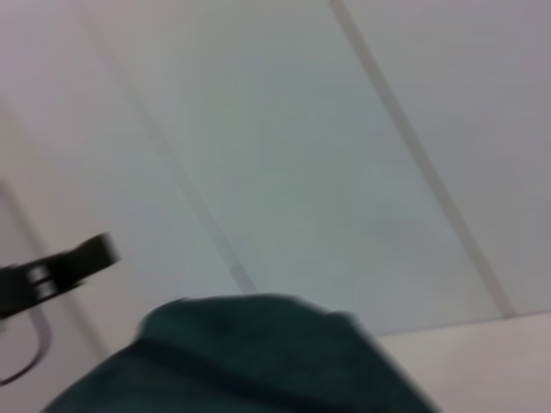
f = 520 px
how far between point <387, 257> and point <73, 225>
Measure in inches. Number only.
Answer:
32.4
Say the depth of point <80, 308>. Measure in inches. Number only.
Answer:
54.7
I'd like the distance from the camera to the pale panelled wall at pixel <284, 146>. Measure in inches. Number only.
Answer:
23.8
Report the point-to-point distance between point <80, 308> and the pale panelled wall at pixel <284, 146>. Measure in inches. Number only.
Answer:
39.7
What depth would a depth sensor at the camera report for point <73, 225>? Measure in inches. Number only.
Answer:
45.7
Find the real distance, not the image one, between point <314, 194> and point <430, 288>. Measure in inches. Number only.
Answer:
6.5
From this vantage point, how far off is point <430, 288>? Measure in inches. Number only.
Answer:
21.7
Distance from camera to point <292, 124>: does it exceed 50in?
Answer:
no
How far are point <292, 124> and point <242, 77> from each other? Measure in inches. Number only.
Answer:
3.2
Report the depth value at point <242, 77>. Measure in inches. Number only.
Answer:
23.6
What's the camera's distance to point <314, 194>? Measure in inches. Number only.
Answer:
23.9
